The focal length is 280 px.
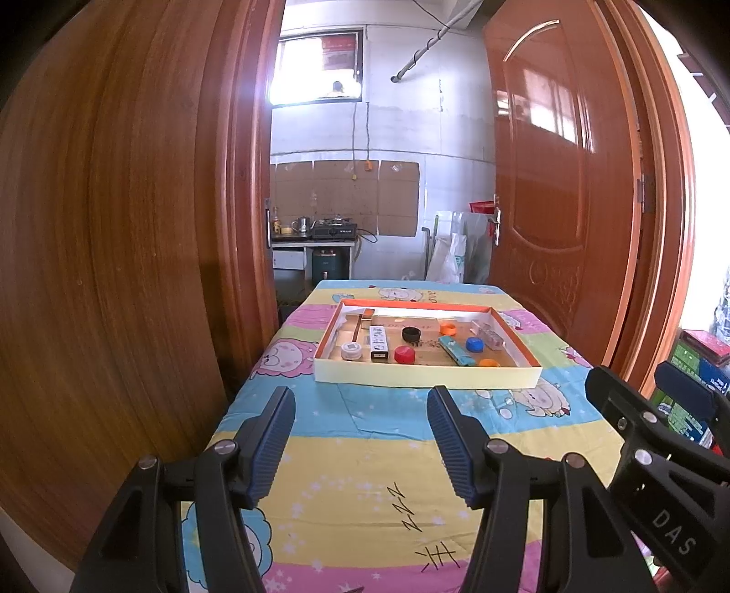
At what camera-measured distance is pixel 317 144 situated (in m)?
2.053

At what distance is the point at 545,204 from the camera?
0.778m

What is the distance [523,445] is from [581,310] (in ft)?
2.154

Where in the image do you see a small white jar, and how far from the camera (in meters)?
(351,351), 0.389 meters

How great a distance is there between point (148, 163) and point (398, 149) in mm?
2367

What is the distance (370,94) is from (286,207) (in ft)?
4.221

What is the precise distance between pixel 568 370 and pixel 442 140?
2.349 meters

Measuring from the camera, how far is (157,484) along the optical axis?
51mm

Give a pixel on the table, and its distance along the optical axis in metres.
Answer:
(365, 456), 0.233 metres

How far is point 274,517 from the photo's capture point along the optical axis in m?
0.165

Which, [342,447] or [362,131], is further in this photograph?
[362,131]

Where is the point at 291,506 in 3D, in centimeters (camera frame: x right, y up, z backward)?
(-5.5, -14.6, -17.7)

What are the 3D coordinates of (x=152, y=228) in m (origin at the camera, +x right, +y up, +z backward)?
(-0.173, 0.075, -0.174)

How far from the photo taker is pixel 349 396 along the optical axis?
12.50 inches

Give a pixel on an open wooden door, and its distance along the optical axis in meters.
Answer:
[543,183], 0.762 meters

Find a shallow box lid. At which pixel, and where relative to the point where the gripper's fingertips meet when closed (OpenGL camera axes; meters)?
(424,377), offset (0.075, -0.035, -0.195)

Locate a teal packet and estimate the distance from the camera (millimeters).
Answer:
(457, 354), 387 millimeters

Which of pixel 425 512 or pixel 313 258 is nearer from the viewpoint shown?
pixel 425 512

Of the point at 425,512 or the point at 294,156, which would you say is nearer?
the point at 425,512

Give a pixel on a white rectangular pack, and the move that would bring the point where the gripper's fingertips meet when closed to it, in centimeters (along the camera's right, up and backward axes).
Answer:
[380,343], offset (2.6, -0.2, -27.7)

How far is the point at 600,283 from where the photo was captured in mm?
553

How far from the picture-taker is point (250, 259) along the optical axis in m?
0.381

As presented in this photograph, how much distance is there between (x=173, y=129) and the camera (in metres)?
0.165
